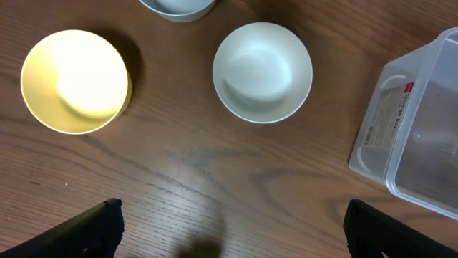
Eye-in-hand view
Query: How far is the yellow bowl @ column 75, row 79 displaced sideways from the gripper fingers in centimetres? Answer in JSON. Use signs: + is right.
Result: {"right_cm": -20.4}
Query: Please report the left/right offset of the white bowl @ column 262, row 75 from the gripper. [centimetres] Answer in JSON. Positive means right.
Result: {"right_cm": 4.5}
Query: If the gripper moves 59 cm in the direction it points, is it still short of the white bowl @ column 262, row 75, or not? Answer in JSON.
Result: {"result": false}
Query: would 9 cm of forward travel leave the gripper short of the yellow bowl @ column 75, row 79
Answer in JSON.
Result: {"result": true}
